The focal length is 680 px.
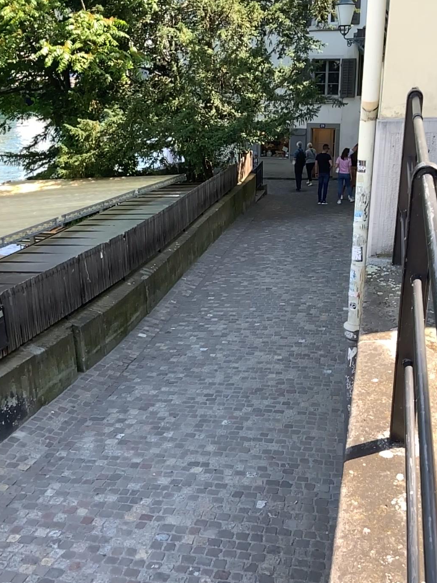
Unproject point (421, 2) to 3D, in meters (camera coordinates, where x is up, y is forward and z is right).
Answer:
(1.49, 3.59, 1.05)

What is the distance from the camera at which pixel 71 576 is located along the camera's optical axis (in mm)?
4169

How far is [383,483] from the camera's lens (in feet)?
6.99

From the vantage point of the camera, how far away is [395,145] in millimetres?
3808

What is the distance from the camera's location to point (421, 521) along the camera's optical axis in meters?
1.14

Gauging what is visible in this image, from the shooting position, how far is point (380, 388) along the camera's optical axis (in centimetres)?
265

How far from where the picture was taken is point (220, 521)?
15.4 ft

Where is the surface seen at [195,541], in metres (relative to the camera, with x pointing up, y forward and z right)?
(-1.67, 4.48, -0.16)

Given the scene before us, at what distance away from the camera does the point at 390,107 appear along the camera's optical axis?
3793 mm

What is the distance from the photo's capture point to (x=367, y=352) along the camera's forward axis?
2.89 m

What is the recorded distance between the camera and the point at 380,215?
3915 mm
